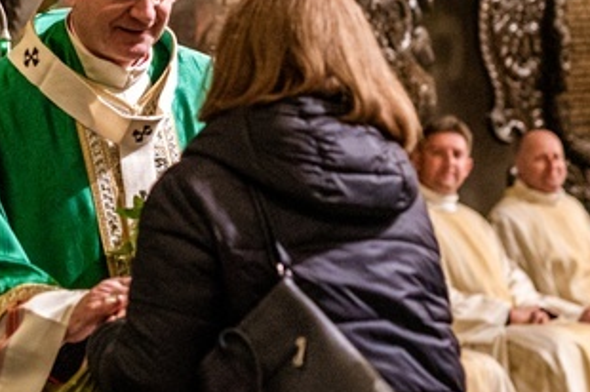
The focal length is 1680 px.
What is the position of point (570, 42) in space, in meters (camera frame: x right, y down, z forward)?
(1.47, -0.82, 9.16)

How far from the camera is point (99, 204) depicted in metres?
3.76

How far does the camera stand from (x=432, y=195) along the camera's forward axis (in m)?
7.59

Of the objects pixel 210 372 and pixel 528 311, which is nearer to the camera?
pixel 210 372

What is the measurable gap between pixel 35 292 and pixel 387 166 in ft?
3.30

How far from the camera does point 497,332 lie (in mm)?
7388

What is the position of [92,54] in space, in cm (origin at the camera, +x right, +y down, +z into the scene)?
(-47, -33, 385)

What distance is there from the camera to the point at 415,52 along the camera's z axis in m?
8.19

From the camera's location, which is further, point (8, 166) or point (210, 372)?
point (8, 166)

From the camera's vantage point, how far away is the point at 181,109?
4.00 metres

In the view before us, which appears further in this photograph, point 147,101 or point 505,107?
point 505,107

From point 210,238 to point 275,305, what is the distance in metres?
0.15

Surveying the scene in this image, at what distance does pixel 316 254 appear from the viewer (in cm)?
274

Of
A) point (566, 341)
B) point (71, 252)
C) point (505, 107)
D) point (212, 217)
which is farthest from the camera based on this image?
point (505, 107)

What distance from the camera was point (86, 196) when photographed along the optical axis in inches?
148

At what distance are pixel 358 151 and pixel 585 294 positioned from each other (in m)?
5.70

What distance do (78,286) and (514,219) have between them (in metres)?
4.81

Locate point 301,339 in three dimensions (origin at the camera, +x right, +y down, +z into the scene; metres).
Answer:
(0.01, 0.22, 2.65)

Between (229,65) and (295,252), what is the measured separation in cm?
34

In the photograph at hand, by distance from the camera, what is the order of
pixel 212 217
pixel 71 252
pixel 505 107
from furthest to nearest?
pixel 505 107 → pixel 71 252 → pixel 212 217

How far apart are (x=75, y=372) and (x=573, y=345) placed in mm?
4371

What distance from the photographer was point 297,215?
8.98 ft

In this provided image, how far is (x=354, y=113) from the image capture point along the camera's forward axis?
9.05 feet
